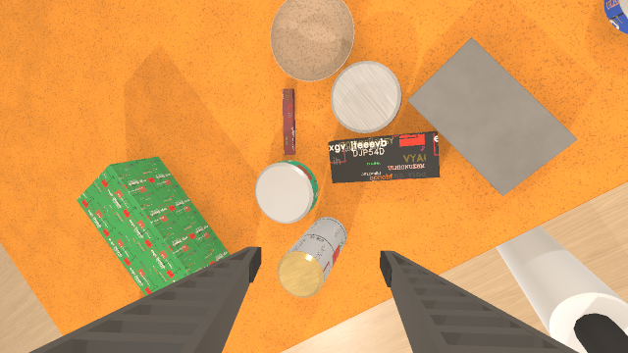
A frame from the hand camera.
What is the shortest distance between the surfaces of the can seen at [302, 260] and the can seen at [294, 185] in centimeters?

1.6 cm

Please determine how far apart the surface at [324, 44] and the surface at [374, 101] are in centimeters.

10.6 cm

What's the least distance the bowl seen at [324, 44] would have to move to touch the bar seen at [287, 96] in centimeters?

2.1 cm

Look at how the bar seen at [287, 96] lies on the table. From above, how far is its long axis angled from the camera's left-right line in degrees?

90°

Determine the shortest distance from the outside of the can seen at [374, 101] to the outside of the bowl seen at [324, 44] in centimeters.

0.4 cm

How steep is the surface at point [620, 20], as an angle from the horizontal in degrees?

90°

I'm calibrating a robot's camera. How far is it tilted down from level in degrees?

71°

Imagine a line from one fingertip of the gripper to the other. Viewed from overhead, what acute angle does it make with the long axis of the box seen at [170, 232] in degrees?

50°

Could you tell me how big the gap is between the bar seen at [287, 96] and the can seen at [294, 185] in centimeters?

0.8 cm

